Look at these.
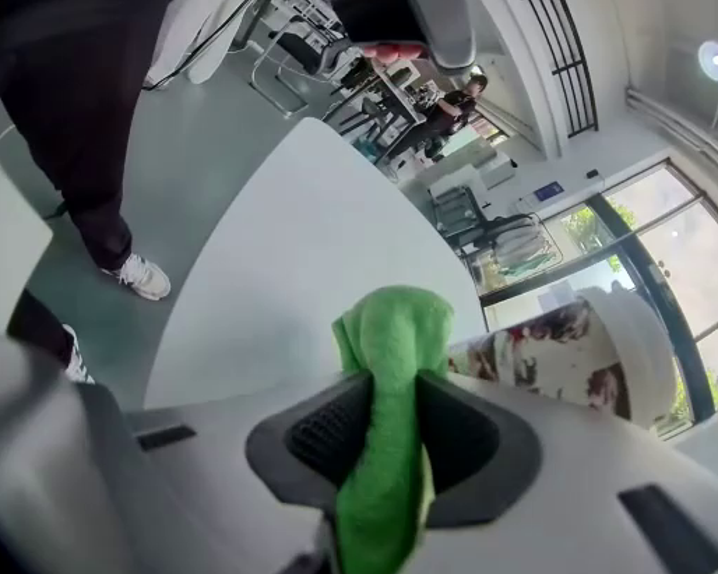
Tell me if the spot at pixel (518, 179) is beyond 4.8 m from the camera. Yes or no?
No
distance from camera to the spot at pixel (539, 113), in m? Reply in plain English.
1.88 m from the camera.
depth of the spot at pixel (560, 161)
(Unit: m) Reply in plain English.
The depth is 2.25 m.
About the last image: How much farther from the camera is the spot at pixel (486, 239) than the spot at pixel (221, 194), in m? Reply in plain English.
That's about 1.78 m.
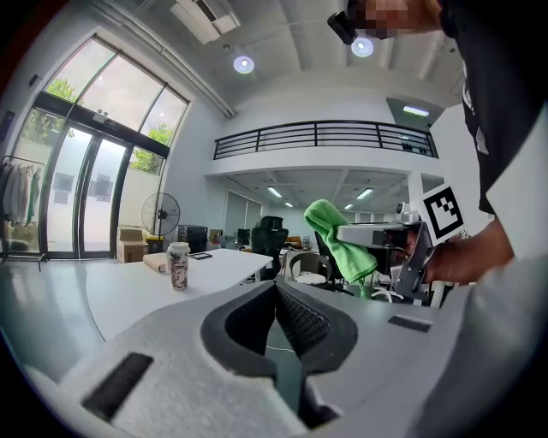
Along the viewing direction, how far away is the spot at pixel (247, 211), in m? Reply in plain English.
I'd say 6.16 m.
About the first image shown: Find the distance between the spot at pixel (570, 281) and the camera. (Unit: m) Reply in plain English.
Looks like 2.04 m.
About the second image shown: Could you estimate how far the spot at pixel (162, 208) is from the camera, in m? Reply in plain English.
2.04 m or so.
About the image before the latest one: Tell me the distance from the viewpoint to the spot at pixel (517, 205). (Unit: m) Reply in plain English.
That's 2.74 m.
